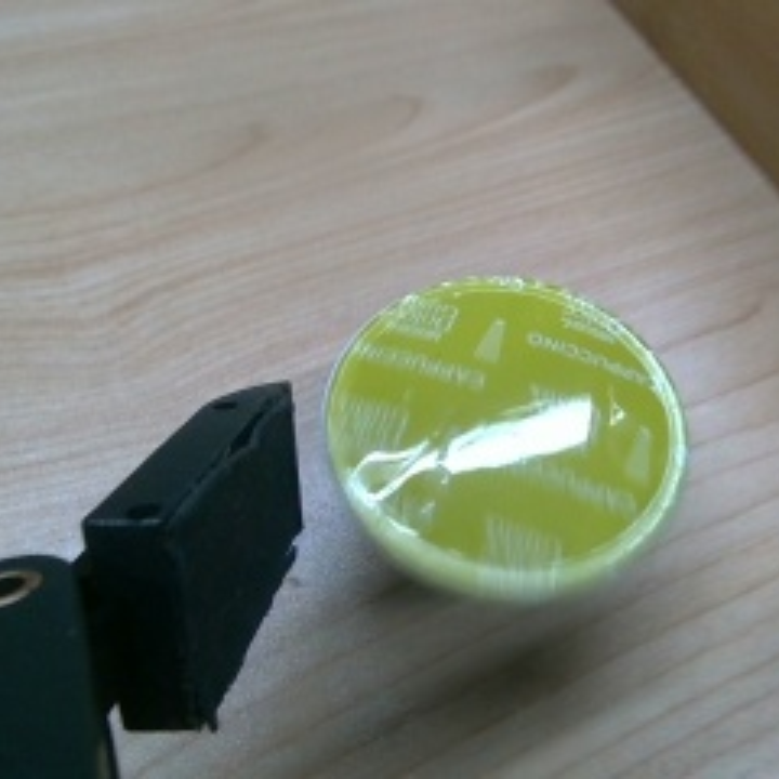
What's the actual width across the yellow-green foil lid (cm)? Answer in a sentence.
The true width of the yellow-green foil lid is 5.1 centimetres.
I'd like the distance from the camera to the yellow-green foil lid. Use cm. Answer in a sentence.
Along the camera's viewing axis, the yellow-green foil lid is 10.0 centimetres out.
